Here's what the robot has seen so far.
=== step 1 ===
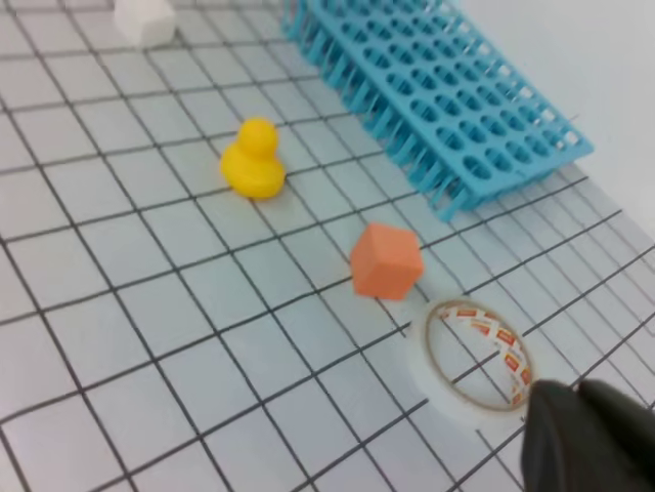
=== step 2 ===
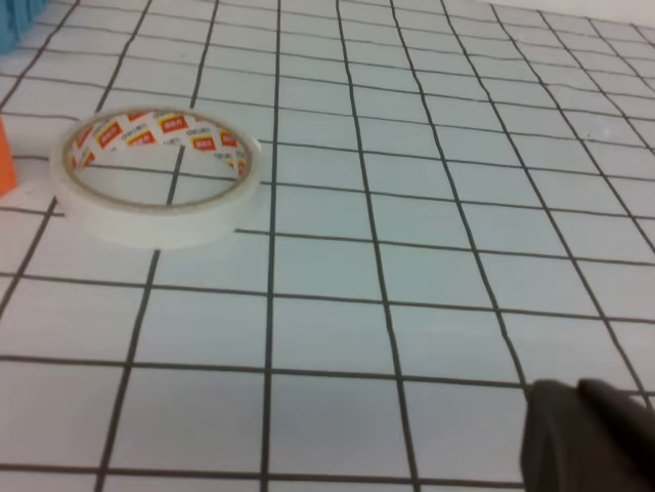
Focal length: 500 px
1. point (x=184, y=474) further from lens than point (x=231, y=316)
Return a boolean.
false
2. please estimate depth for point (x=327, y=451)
25 centimeters
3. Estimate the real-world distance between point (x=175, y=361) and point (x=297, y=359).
7 centimeters
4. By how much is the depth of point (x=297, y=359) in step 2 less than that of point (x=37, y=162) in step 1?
9 centimeters
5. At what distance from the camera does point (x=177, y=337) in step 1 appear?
35 centimeters
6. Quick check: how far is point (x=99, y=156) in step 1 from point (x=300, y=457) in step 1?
28 centimeters
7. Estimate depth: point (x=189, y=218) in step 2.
32 centimeters
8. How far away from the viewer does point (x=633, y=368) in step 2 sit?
33 centimeters
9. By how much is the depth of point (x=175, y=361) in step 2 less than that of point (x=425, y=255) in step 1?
23 centimeters
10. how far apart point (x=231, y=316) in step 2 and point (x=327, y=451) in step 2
9 centimeters
